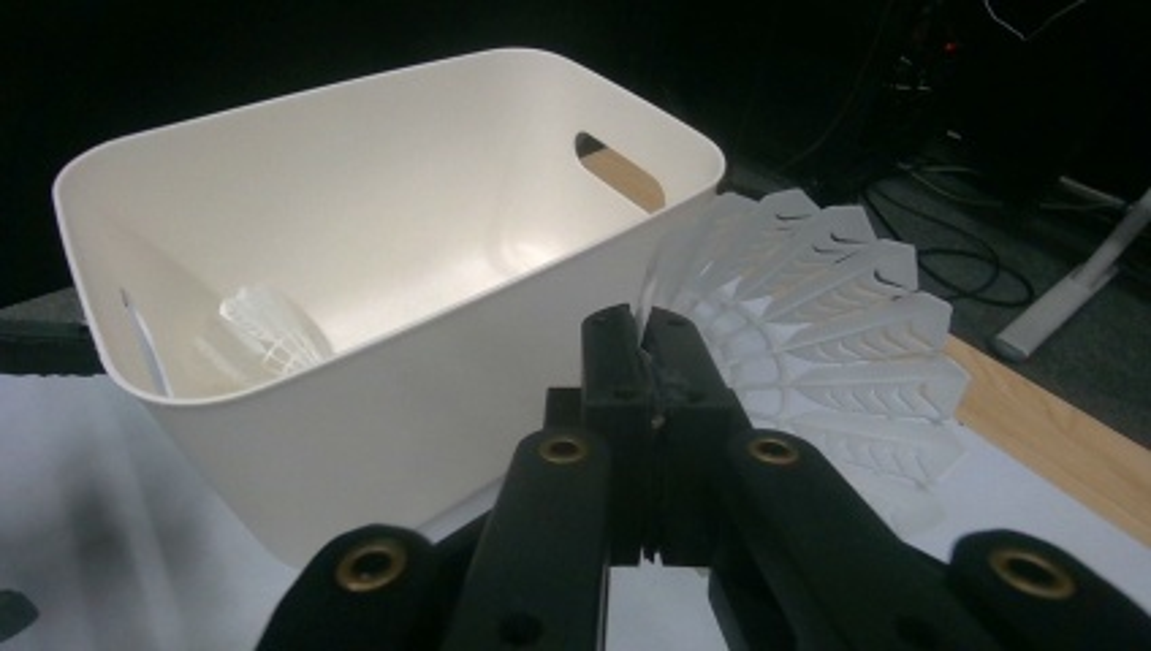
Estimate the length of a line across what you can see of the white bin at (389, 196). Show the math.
Real size ≈ 23.0 cm
Opposite edges: (360, 80), (473, 496)
Size in the image = √((473 - 360)² + (496 - 80)²) = 431 px
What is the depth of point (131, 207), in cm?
27.8
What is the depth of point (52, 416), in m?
0.335
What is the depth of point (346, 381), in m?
0.190
